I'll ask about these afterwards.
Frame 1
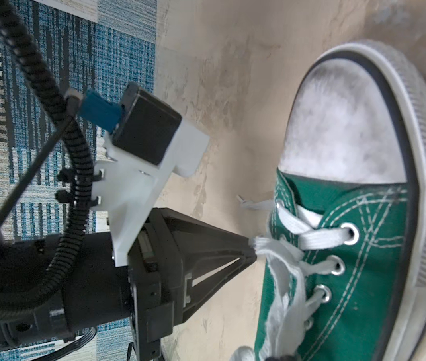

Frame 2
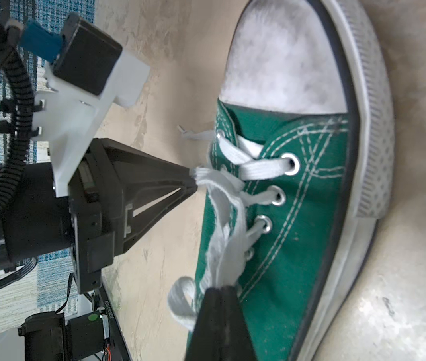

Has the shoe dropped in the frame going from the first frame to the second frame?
no
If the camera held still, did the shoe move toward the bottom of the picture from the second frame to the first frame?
yes
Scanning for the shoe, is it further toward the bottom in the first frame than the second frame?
yes
